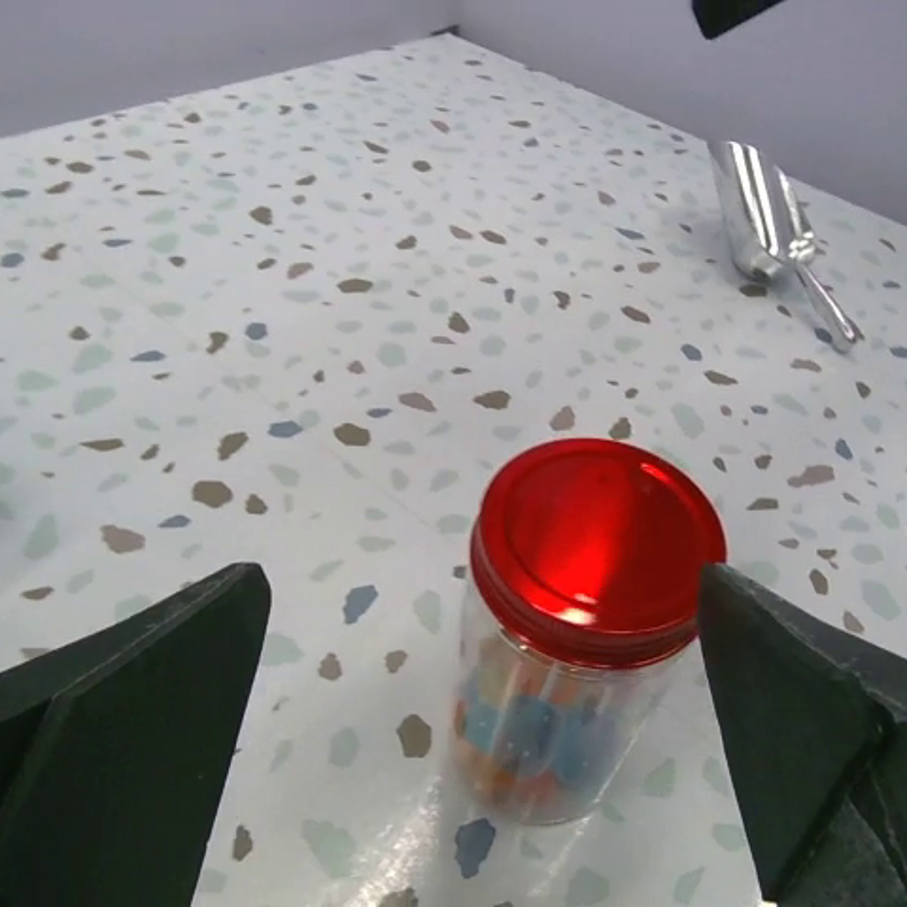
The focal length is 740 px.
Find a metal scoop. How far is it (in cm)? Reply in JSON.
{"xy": [770, 235], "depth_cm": 49.6}
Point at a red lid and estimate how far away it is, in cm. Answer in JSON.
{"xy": [594, 537], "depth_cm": 17.9}
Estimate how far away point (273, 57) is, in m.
0.682
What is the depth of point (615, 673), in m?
0.173
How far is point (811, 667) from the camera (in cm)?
9.2
